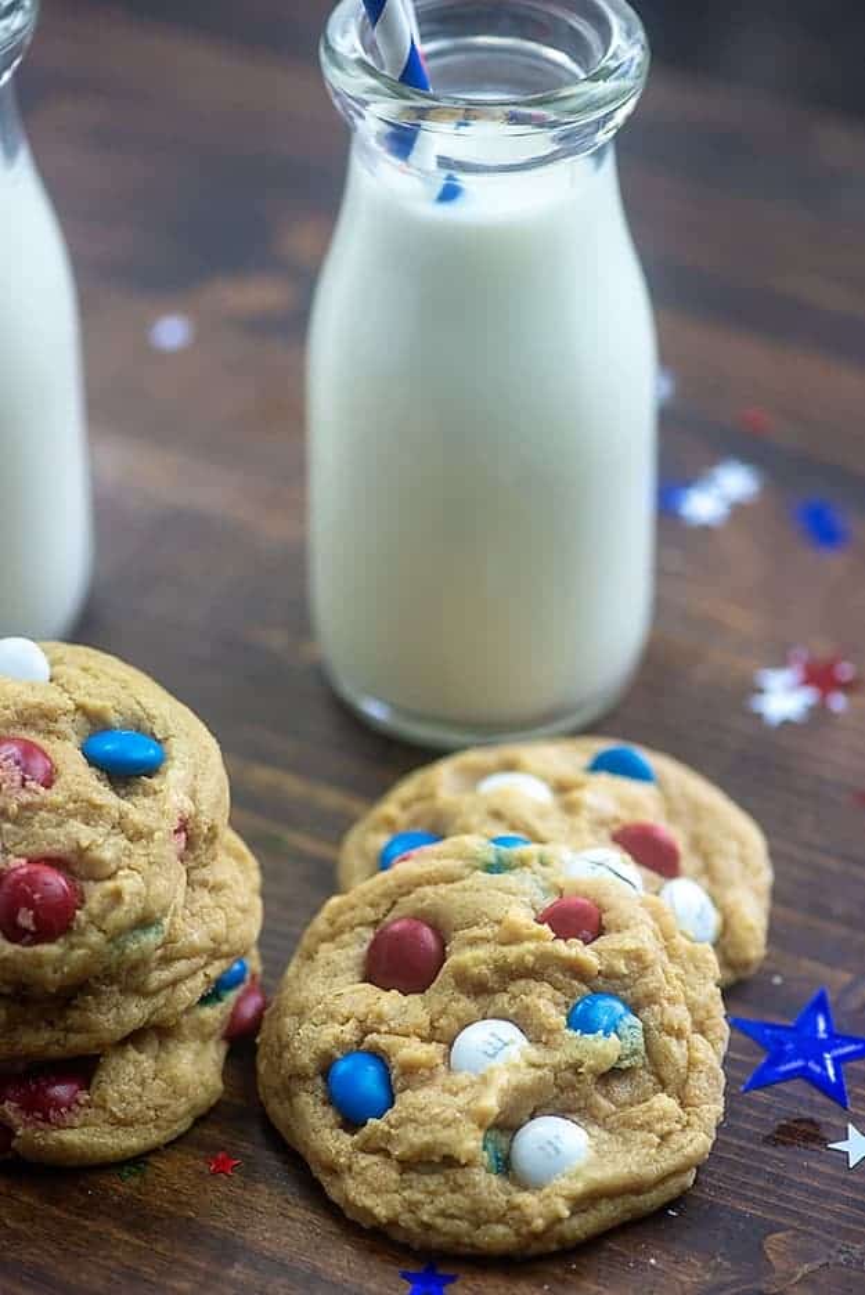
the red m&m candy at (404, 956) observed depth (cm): 50
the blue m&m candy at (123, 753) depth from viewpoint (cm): 49
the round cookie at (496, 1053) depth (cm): 49
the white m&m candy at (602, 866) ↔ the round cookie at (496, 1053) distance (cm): 4
